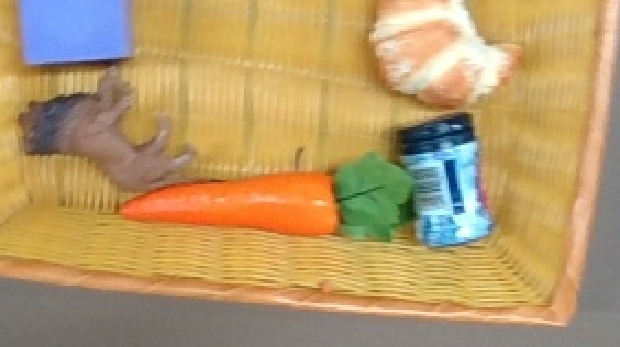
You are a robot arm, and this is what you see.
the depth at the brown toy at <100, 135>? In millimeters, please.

From the viewpoint of this photo, the brown toy at <100, 135> is 535 mm away.

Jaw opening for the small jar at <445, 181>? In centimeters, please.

The physical width of the small jar at <445, 181> comes out to 4.1 cm.

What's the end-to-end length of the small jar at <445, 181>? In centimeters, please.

The physical length of the small jar at <445, 181> comes to roughly 7.9 cm.

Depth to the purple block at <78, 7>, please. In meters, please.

The z-distance from the camera to the purple block at <78, 7> is 0.489 m.

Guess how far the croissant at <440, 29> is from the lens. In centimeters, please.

The croissant at <440, 29> lies at roughly 50.3 cm from the camera.

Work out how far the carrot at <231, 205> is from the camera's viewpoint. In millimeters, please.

Measured from the camera, the carrot at <231, 205> is 545 mm away.

